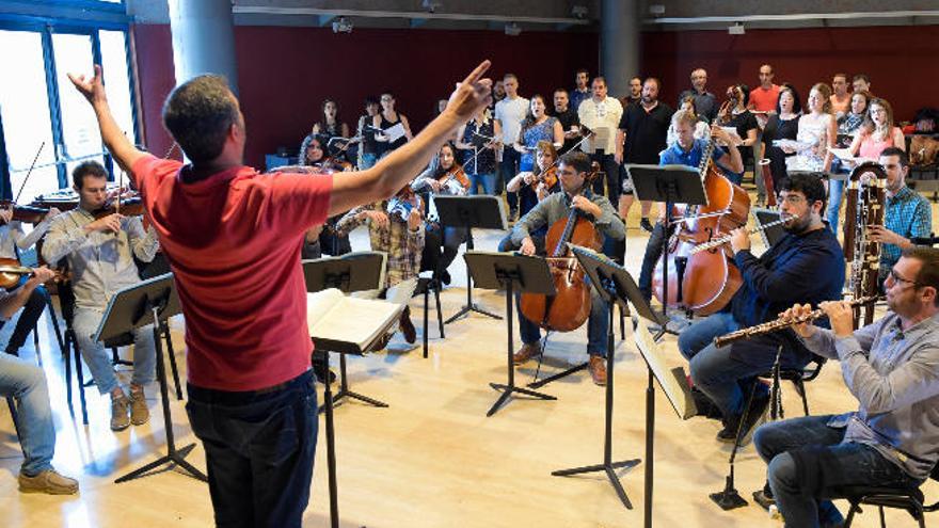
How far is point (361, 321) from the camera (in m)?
3.02
